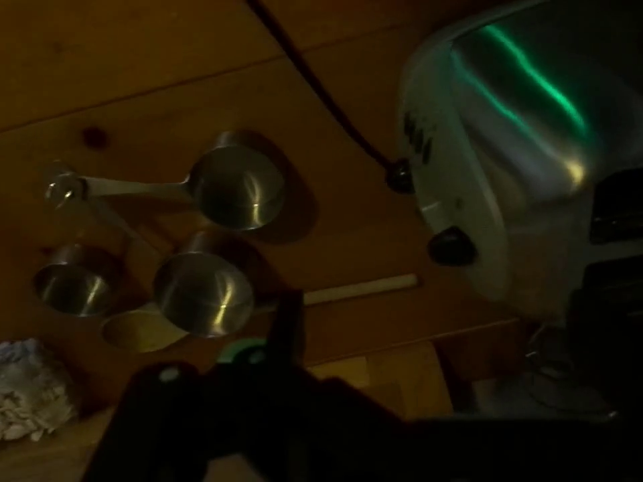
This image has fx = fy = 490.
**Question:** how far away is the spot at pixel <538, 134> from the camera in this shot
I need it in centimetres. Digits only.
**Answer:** 22.8

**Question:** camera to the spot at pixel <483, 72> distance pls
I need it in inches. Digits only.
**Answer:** 10.4

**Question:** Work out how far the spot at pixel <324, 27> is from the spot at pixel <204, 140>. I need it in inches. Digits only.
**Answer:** 4.8

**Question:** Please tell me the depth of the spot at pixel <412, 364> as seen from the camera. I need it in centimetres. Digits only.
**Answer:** 49.7

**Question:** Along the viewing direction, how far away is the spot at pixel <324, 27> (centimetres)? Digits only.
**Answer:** 33.5

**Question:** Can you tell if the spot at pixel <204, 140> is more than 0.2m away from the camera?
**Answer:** Yes

